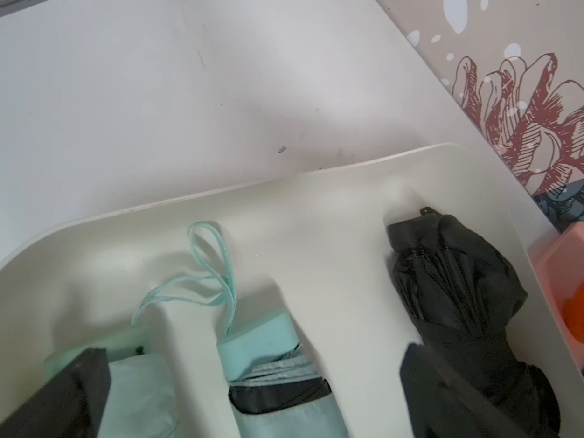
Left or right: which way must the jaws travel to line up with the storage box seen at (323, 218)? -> right
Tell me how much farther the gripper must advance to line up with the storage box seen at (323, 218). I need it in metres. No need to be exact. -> about 0.17 metres
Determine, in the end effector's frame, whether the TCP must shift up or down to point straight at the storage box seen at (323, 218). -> down
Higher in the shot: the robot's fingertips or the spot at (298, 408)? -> the robot's fingertips
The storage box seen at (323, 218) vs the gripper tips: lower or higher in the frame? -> higher
